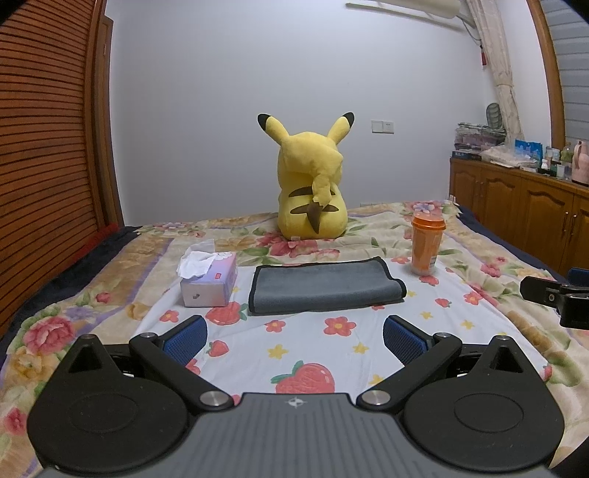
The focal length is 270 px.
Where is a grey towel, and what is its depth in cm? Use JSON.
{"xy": [324, 287], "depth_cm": 54.6}
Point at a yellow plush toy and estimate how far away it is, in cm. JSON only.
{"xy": [313, 195], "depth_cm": 85.3}
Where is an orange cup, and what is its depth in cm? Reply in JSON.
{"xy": [425, 245], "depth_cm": 57.4}
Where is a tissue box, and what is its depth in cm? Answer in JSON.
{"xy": [208, 279], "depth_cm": 50.2}
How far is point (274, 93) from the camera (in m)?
1.601
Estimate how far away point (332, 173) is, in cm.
82.0
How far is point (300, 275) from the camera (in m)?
0.611
